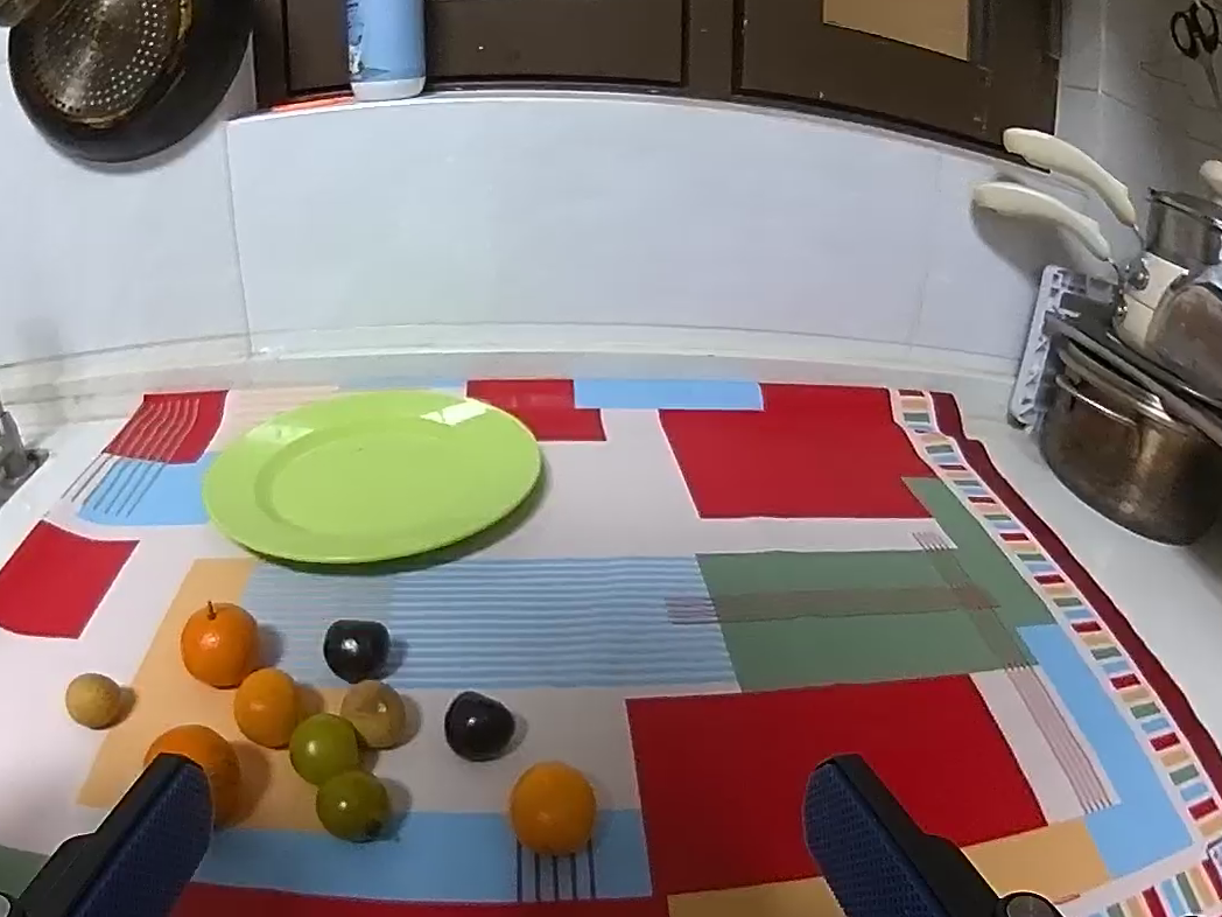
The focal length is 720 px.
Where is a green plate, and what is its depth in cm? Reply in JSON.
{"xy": [384, 475], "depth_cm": 47.0}
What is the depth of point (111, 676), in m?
0.32
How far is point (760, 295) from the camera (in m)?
0.54
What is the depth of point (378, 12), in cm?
41.9
